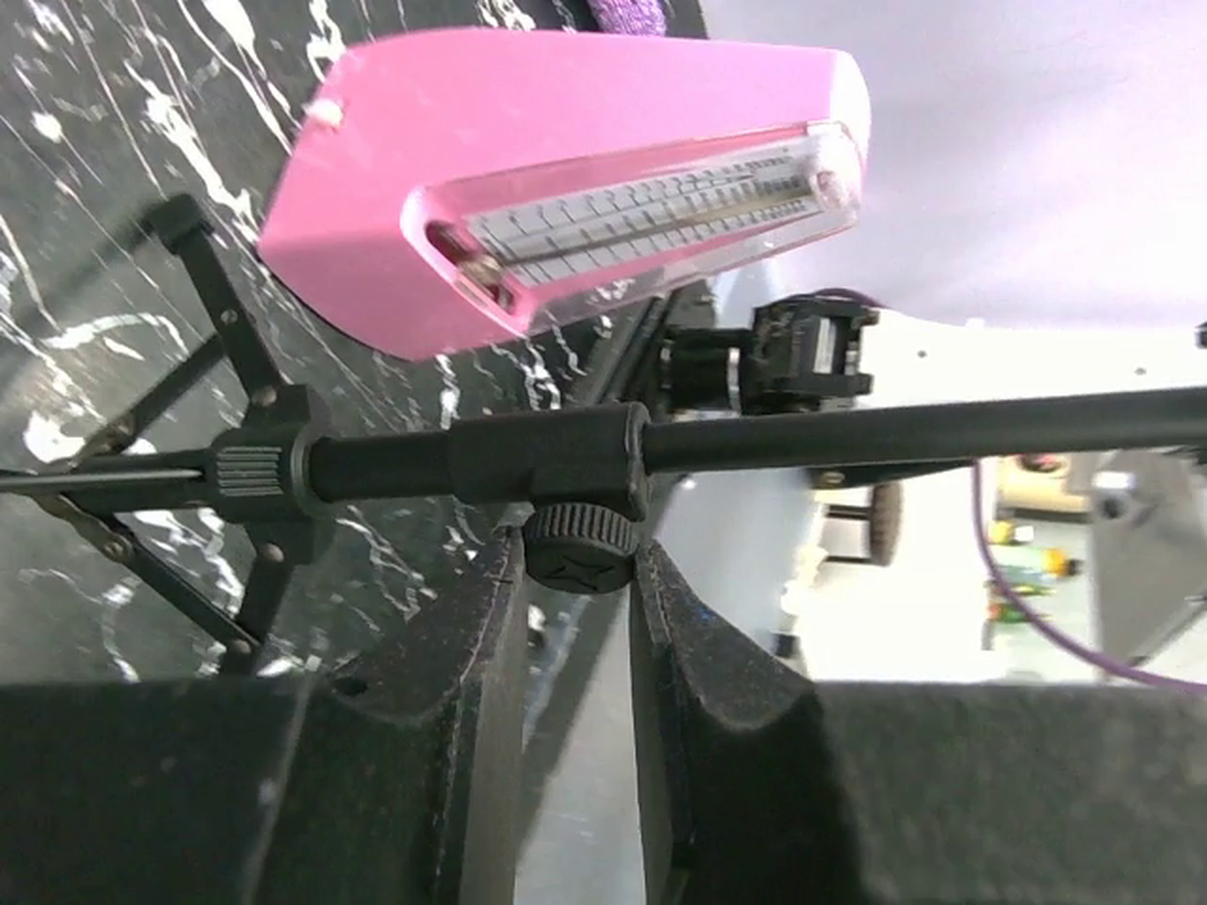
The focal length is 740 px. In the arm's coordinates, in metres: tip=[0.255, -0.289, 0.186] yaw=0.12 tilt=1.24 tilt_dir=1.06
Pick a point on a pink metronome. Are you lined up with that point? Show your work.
Pink metronome: at (487, 187)
Where the gripper would land, going straight down: (127, 510)
Offset right in the picture ≈ 0.063 m
Offset up in the picture ≈ 0.106 m
Picture right, in the arm's axes = (cos(yaw), sin(yaw)) = (cos(0.12), sin(0.12)) = (0.993, 0.120)
Picture up, in the arm's axes = (-sin(yaw), cos(yaw)) = (-0.120, 0.993)
Move = offset right · picture right + offset up · picture up = 0.063 · (0.993, 0.120) + 0.106 · (-0.120, 0.993) = (0.050, 0.113) m
New position = tip + move = (0.255, -0.289) + (0.050, 0.113) = (0.305, -0.176) m
Distance to move = √(0.050² + 0.113²) = 0.124 m
Lined up (within 0.02 m)? 0.124 ≥ 0.02, so no
